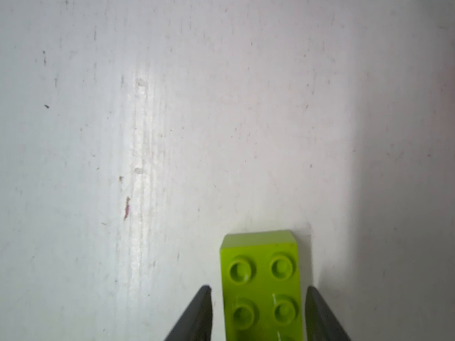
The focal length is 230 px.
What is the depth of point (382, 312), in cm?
11.6
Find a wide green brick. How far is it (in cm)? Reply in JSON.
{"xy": [258, 256], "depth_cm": 9.1}
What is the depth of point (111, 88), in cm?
11.2
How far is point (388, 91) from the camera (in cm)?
11.5
